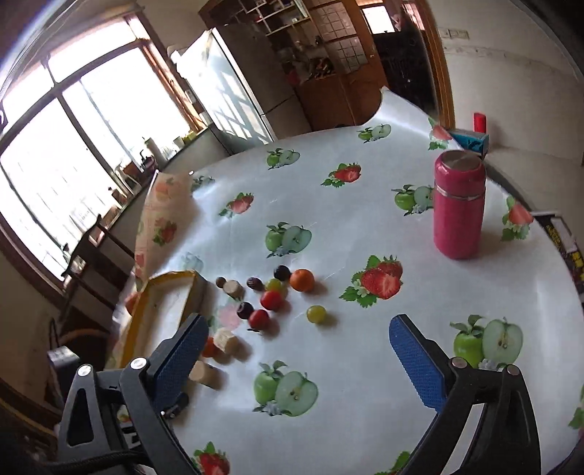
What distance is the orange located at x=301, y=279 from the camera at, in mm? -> Looks like 327mm.
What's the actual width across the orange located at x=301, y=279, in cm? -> 3.7cm
